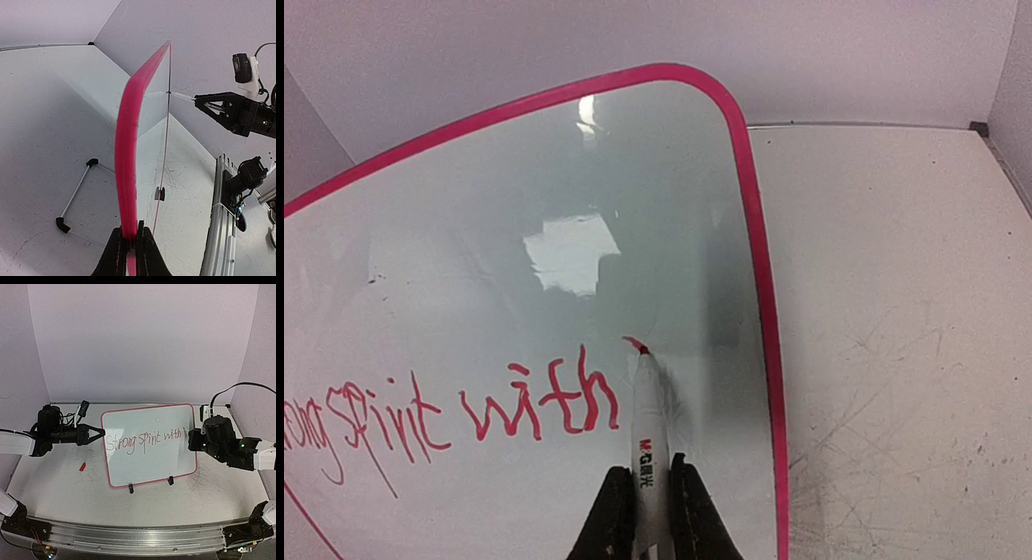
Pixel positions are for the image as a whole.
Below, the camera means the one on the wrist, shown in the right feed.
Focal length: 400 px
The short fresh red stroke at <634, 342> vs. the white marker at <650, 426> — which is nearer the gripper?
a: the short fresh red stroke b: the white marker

b

